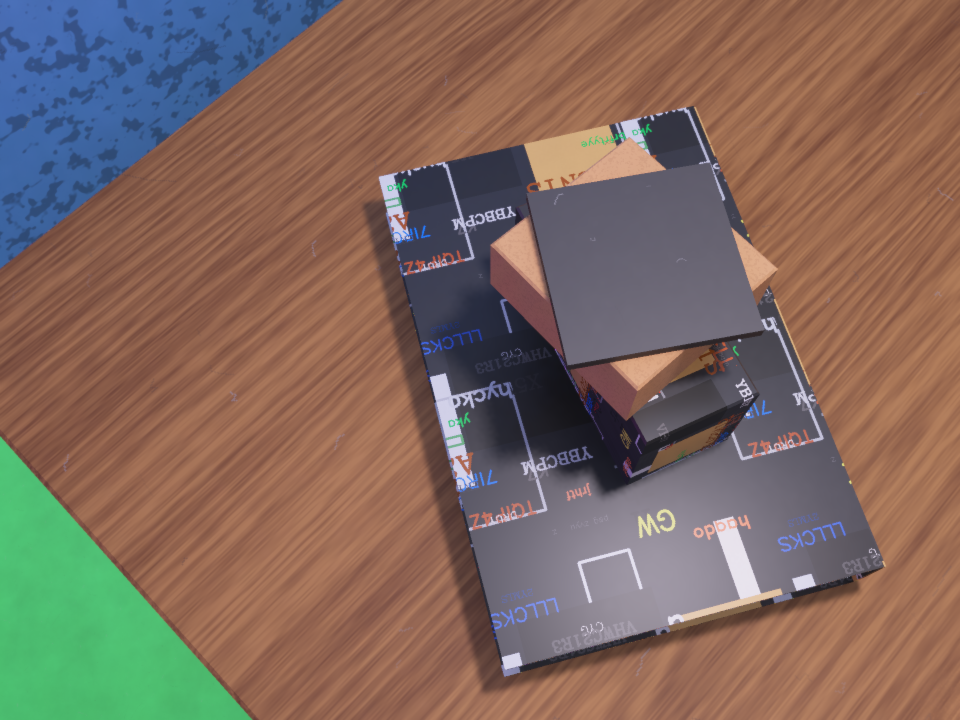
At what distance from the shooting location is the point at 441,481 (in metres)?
0.37

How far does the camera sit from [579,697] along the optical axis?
344mm

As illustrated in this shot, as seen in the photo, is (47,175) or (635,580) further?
(47,175)

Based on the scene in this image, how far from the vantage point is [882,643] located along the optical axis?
34.9 centimetres

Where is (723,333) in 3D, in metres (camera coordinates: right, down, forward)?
(0.069, -0.008, 0.278)

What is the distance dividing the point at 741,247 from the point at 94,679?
1.17 metres

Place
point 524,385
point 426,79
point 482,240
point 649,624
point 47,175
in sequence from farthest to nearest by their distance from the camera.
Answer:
point 47,175, point 426,79, point 482,240, point 524,385, point 649,624

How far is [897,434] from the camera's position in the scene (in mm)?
379

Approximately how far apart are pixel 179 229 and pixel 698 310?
23.8 centimetres

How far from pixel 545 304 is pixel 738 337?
0.06 m

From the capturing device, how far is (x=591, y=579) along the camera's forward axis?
0.33 m

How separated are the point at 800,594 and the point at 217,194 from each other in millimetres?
285

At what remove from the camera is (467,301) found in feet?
1.22

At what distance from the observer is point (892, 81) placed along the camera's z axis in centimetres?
44.2

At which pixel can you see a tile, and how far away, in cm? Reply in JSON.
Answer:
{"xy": [642, 266], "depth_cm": 28.7}

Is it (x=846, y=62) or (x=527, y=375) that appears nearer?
(x=527, y=375)

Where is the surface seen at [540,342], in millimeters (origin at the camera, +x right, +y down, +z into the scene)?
(22, -6, 364)

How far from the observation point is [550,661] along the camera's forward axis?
0.35 meters
